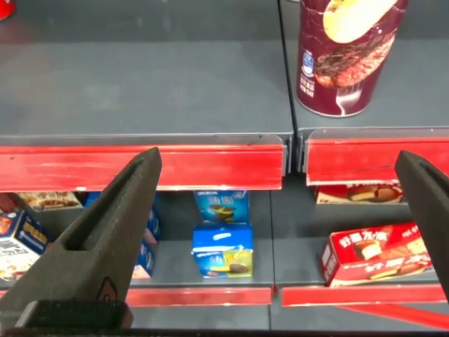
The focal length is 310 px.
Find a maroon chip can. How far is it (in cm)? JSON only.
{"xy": [349, 51], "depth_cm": 20.4}
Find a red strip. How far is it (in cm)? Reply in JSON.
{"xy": [195, 167], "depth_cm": 24.6}
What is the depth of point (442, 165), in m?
0.247
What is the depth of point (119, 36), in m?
0.337
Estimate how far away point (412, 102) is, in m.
0.256
